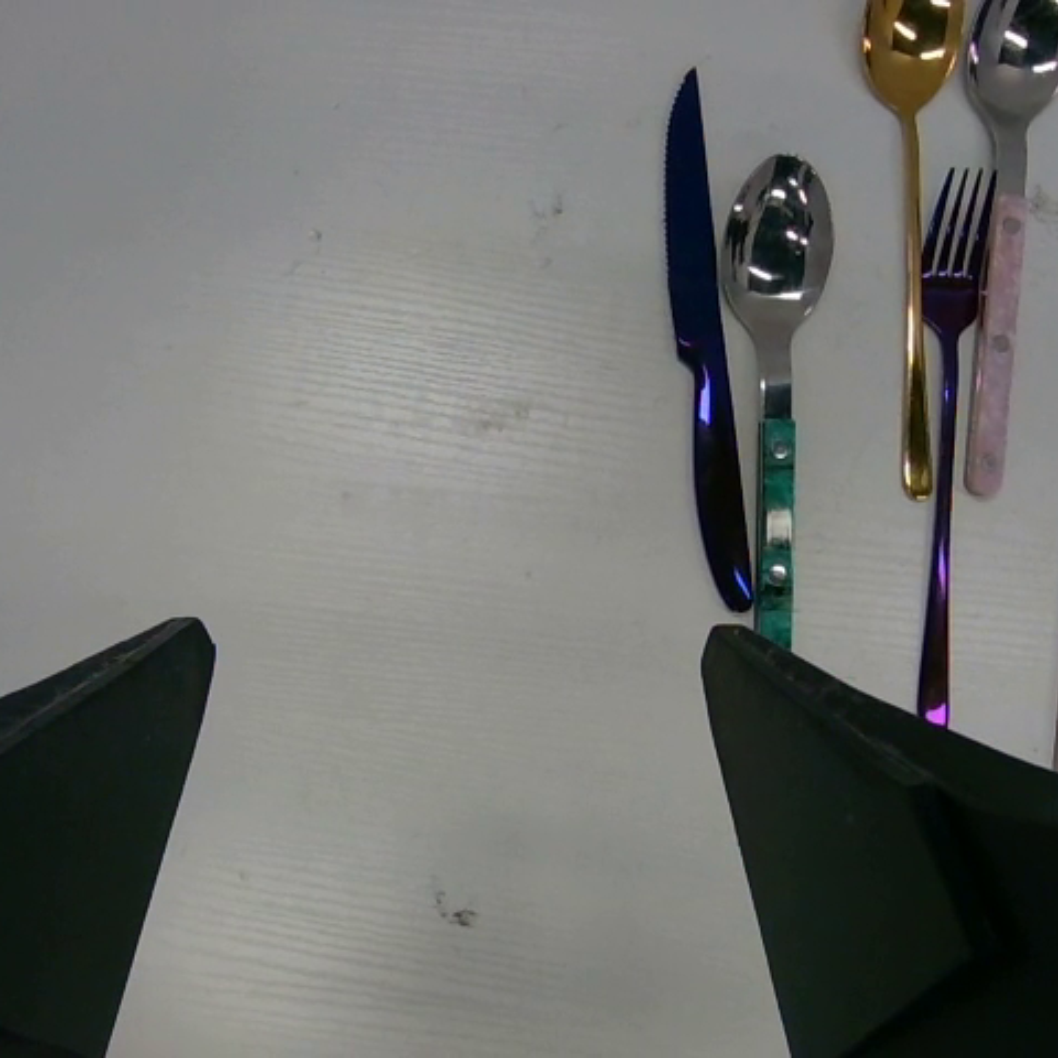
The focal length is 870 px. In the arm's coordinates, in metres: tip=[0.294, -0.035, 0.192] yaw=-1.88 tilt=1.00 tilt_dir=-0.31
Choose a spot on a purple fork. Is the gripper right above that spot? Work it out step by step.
Purple fork: at (953, 252)
Going straight down, the gripper lands at: (471, 642)
Error right in the image ≈ 0.185 m
Error up in the image ≈ 0.150 m
Image right, in the arm's axes = (cos(yaw), sin(yaw)) = (cos(-1.88), sin(-1.88)) = (-0.304, -0.953)
Image up, in the arm's axes = (-sin(yaw), cos(yaw)) = (0.953, -0.304)
Move = error right × image right + error up × image up = 0.185 × (-0.304, -0.953) + 0.150 × (0.953, -0.304) = (0.087, -0.222) m
Goal = tip + move = (0.294, -0.035) + (0.087, -0.222) = (0.381, -0.257) m
Length of the move = √(0.087² + (-0.222)²) = 0.238 m
Lined up (within 0.02 m)? 0.238 ≥ 0.02, so no
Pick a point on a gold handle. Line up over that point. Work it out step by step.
Gold handle: at (915, 386)
Going straight down, the gripper lands at: (471, 642)
Error right in the image ≈ 0.170 m
Error up in the image ≈ 0.098 m
Image right, in the arm's axes = (cos(yaw), sin(yaw)) = (cos(-1.88), sin(-1.88)) = (-0.304, -0.953)
Image up, in the arm's axes = (-sin(yaw), cos(yaw)) = (0.953, -0.304)
Move = error right × image right + error up × image up = 0.170 × (-0.304, -0.953) + 0.098 × (0.953, -0.304) = (0.042, -0.192) m
Goal = tip + move = (0.294, -0.035) + (0.042, -0.192) = (0.336, -0.227) m
Length of the move = √(0.042² + (-0.192)²) = 0.197 m
Lined up before moving (within 0.02 m)? 0.197 ≥ 0.02, so no
